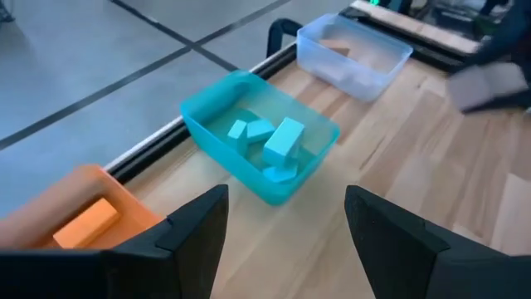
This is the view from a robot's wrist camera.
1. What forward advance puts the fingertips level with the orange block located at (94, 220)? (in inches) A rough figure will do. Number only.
6
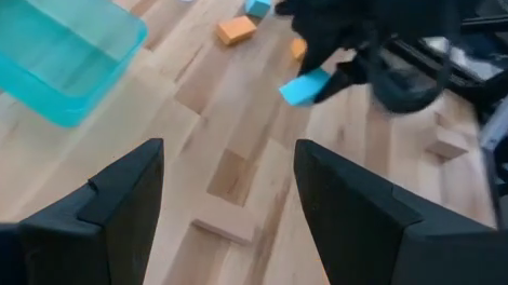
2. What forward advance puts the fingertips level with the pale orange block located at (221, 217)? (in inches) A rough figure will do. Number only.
7
